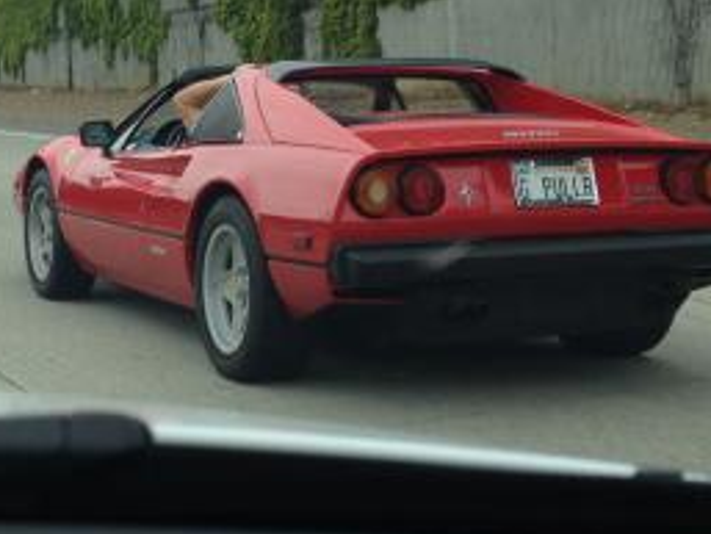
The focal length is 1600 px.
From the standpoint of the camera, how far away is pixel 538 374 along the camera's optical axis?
6567 mm

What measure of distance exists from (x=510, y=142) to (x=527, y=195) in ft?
0.69

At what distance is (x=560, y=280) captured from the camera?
587 centimetres

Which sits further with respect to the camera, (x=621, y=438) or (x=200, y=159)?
(x=200, y=159)

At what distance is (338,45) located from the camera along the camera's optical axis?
30.4m

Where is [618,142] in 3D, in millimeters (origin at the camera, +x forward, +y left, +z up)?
(6083, -993, 473)

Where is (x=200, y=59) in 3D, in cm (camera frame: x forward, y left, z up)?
(3757, 368, 493)

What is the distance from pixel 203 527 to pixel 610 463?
0.50 meters

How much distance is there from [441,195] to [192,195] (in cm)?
131

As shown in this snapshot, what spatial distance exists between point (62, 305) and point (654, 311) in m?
3.48

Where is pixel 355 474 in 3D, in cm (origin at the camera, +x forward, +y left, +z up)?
(182, 0, -23)

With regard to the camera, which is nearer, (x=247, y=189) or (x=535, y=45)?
(x=247, y=189)

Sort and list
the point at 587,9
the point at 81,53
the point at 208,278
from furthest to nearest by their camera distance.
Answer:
the point at 81,53 > the point at 587,9 > the point at 208,278

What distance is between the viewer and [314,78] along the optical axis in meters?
7.00

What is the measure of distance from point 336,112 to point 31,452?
18.0 ft

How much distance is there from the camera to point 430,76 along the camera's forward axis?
24.5 feet

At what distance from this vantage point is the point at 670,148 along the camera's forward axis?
6.16 metres

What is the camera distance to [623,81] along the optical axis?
24.1 m

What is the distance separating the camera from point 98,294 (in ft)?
29.2

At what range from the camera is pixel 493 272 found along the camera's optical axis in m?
5.67

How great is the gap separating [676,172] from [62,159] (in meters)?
3.60

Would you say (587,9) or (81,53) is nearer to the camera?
(587,9)

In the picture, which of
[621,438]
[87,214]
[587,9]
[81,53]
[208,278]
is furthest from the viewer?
[81,53]
